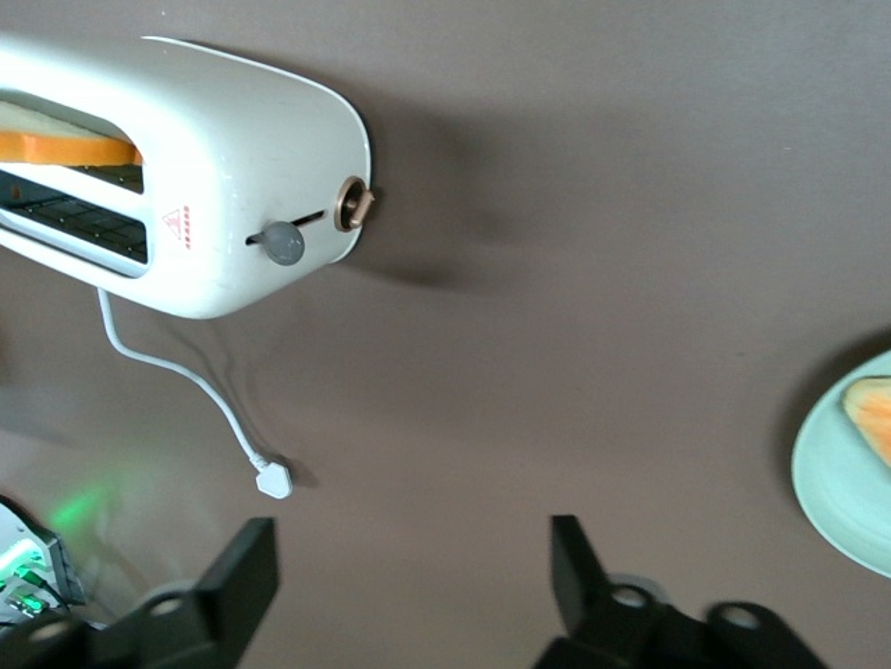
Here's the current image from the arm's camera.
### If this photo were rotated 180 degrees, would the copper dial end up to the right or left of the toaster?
left

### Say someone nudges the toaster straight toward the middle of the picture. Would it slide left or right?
right

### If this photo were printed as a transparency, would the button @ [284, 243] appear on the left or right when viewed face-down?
right

